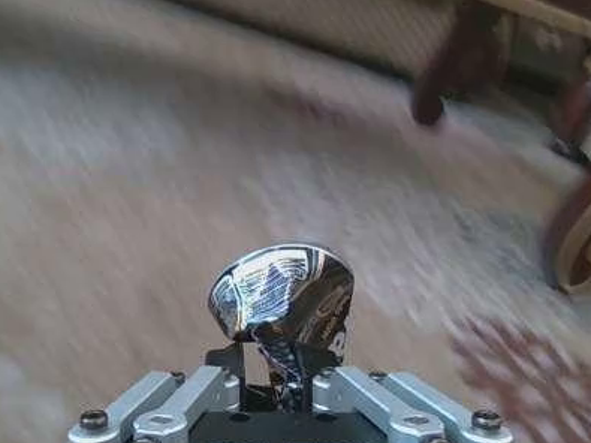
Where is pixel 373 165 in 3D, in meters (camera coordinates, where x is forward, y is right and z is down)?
(1.028, 0.132, -0.097)

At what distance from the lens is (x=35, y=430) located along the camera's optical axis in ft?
1.112

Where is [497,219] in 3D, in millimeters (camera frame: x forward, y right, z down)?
(1009, 334, -4)

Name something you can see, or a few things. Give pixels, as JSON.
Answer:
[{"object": "small shiny crumpled wrapper", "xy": [280, 291]}]

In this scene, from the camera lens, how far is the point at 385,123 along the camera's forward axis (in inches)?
51.97

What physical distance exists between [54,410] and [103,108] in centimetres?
55.9

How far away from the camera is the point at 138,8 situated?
1500mm

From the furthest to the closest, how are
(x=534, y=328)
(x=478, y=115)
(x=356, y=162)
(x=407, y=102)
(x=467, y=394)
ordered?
(x=478, y=115) > (x=407, y=102) > (x=356, y=162) > (x=534, y=328) > (x=467, y=394)

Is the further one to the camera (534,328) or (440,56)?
(440,56)

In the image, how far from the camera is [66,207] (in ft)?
1.848

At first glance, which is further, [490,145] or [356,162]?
[490,145]

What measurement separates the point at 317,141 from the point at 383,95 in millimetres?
611

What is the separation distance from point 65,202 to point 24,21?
660mm

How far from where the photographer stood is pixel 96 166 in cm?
65.8

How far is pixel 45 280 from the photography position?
0.459 m

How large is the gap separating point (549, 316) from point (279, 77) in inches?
32.94

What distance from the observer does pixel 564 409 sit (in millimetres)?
578

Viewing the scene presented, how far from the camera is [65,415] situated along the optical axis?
1.172 feet
